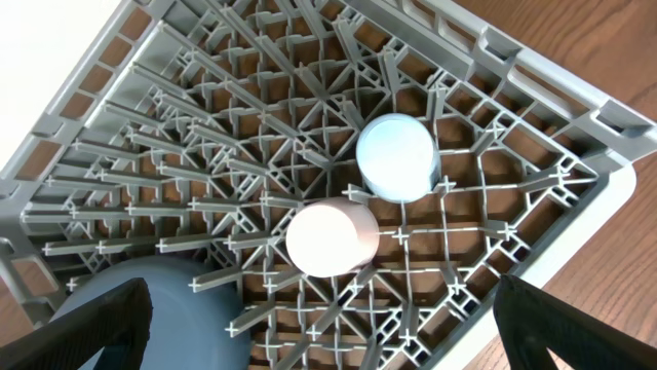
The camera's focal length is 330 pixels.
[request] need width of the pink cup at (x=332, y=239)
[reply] 8.1 centimeters
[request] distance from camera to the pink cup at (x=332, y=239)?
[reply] 26.0 centimeters
